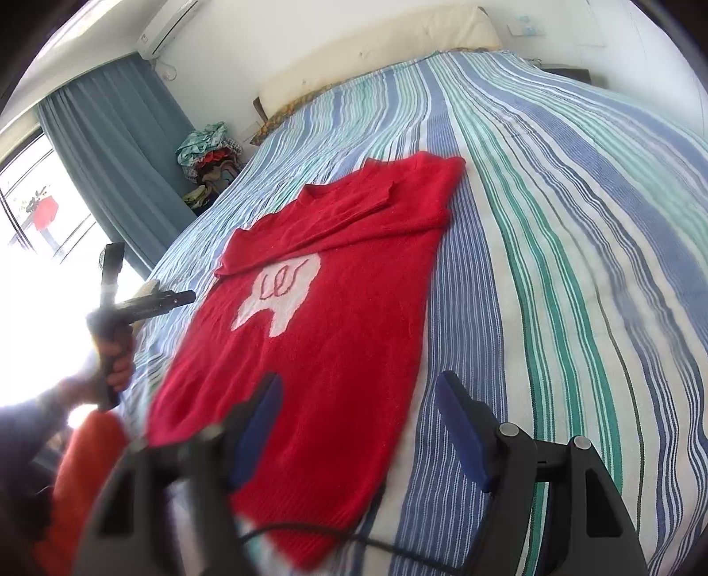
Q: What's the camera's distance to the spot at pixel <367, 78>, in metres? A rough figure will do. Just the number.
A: 1.13
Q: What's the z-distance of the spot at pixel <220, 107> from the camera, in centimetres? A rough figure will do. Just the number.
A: 162
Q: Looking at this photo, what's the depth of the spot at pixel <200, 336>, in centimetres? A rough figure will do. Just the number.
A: 32
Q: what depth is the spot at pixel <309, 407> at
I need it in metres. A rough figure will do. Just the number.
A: 0.18
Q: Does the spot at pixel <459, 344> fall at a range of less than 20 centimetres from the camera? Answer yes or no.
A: Yes.
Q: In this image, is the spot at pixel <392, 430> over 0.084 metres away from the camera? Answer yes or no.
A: Yes.
